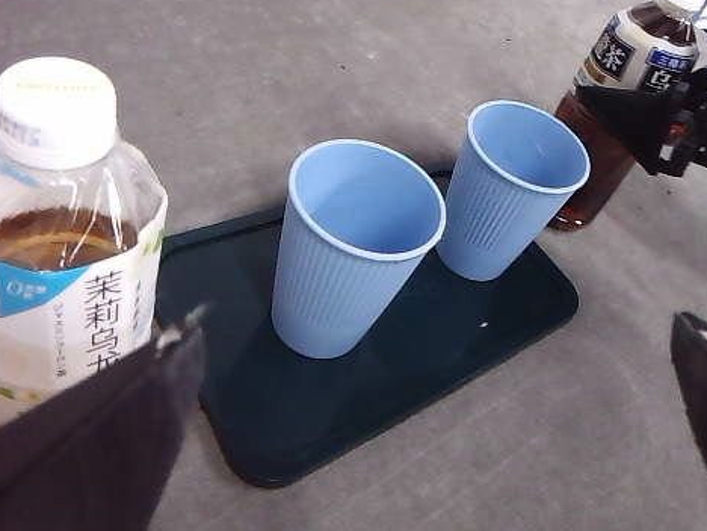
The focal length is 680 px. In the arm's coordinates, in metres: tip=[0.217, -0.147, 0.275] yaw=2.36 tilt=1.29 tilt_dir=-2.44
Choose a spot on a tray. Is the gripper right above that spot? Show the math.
Tray: at (287, 412)
Spot straight below the gripper: below the image
Gap right in the image ≈ -0.013 m
Gap up in the image ≈ 0.137 m
Image right, in the arm's axes = (cos(yaw), sin(yaw)) = (cos(2.36), sin(2.36)) = (-0.710, 0.704)
Image up, in the arm's axes = (-sin(yaw), cos(yaw)) = (-0.704, -0.710)
Move = gap right · image right + gap up · image up = -0.013 · (-0.710, 0.704) + 0.137 · (-0.704, -0.710) = (-0.087, -0.106) m
Goal = tip + move = (0.217, -0.147) + (-0.087, -0.106) = (0.130, -0.253) m
Length of the move = √((-0.087)² + (-0.106)²) = 0.137 m
Lined up (within 0.02 m)? 0.137 ≥ 0.02, so no
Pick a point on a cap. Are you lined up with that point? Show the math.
Cap: at (53, 102)
Spot straight below the gripper: below the image
Gap right in the image ≈ -0.102 m
Gap up in the image ≈ 0.082 m
Image right, in the arm's axes = (cos(yaw), sin(yaw)) = (cos(2.36), sin(2.36)) = (-0.710, 0.704)
Image up, in the arm's axes = (-sin(yaw), cos(yaw)) = (-0.704, -0.710)
Move = gap right · image right + gap up · image up = -0.102 · (-0.710, 0.704) + 0.082 · (-0.704, -0.710) = (0.015, -0.130) m
Goal = tip + move = (0.217, -0.147) + (0.015, -0.130) = (0.232, -0.277) m
Length of the move = √(0.015² + (-0.130)²) = 0.131 m
Lined up (within 0.02 m)? 0.131 ≥ 0.02, so no
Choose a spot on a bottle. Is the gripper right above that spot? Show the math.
Bottle: at (56, 208)
Spot straight below the gripper: below the image
Gap right in the image ≈ -0.099 m
Gap up in the image ≈ 0.074 m
Image right, in the arm's axes = (cos(yaw), sin(yaw)) = (cos(2.36), sin(2.36)) = (-0.710, 0.704)
Image up, in the arm's axes = (-sin(yaw), cos(yaw)) = (-0.704, -0.710)
Move = gap right · image right + gap up · image up = -0.099 · (-0.710, 0.704) + 0.074 · (-0.704, -0.710) = (0.018, -0.122) m
Goal = tip + move = (0.217, -0.147) + (0.018, -0.122) = (0.235, -0.269) m
Length of the move = √(0.018² + (-0.122)²) = 0.123 m
Lined up (within 0.02 m)? 0.123 ≥ 0.02, so no
